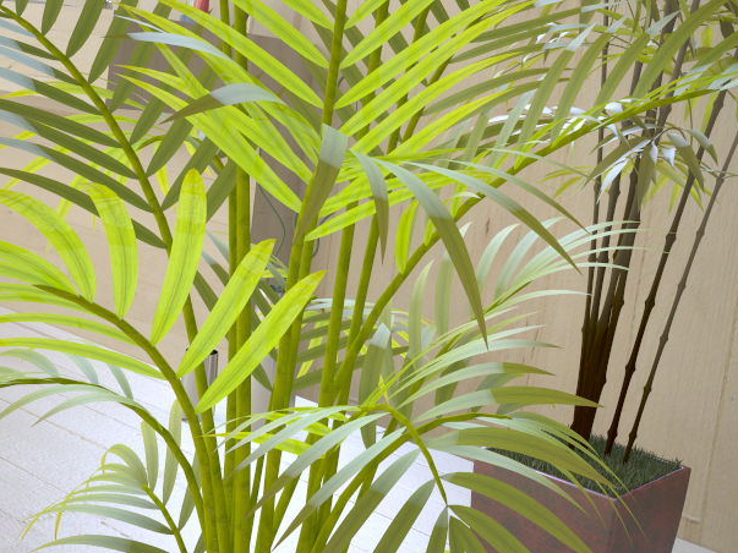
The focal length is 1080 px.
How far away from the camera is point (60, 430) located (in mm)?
2036

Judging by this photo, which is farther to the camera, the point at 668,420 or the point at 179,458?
the point at 668,420

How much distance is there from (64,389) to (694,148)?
1.33 meters

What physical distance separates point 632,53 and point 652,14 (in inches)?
14.5

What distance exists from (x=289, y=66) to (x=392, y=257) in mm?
467

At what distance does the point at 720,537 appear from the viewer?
71.5 inches

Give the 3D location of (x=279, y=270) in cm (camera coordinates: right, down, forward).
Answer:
(-9, -1, 106)

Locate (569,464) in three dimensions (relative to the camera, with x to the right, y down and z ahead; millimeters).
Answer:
(112, 104, 604)

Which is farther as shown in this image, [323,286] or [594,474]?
[323,286]

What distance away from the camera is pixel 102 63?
0.81 metres

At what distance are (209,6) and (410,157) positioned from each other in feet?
6.98

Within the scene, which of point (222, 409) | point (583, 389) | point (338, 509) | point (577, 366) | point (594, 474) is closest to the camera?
point (594, 474)

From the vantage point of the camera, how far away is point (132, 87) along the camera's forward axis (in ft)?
2.64

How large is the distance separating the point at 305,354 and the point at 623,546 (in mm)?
548

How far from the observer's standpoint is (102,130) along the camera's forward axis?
2629 millimetres

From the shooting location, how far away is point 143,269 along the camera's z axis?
255cm

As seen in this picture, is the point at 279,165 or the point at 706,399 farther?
the point at 279,165

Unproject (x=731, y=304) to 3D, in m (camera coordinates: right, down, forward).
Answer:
(0.60, 0.05, 1.78)

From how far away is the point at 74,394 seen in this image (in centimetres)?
226

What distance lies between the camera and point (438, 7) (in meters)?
0.93

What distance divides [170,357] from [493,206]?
0.87 metres

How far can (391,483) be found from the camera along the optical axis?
588 millimetres

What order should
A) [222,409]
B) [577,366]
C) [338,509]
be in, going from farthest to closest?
[222,409] > [577,366] > [338,509]
